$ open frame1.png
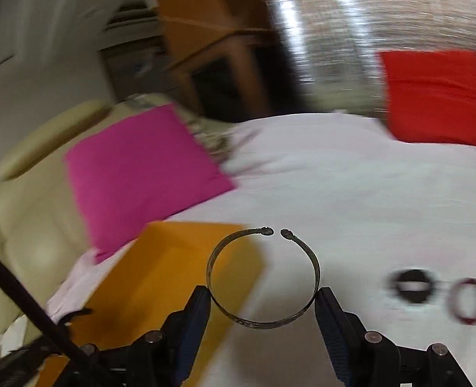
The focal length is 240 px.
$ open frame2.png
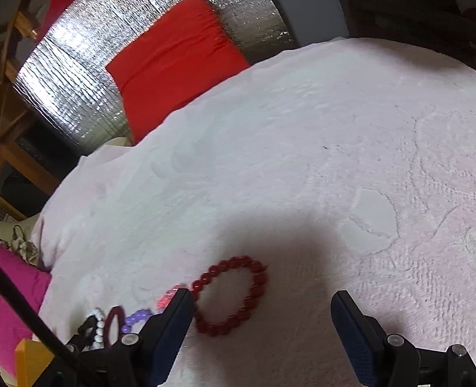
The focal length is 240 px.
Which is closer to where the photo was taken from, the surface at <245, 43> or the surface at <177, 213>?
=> surface at <177, 213>
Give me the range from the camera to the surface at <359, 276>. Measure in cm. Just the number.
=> 13
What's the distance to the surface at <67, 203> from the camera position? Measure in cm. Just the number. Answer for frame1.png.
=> 56
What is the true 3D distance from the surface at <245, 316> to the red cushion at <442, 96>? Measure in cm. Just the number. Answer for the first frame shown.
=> 78
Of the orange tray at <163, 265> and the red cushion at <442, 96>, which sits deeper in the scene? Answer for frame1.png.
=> red cushion
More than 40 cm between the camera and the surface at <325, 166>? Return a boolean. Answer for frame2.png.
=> False
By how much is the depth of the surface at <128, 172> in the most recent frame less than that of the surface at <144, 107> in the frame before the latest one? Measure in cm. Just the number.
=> 46
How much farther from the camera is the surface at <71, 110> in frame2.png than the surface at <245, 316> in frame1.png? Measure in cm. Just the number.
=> 55
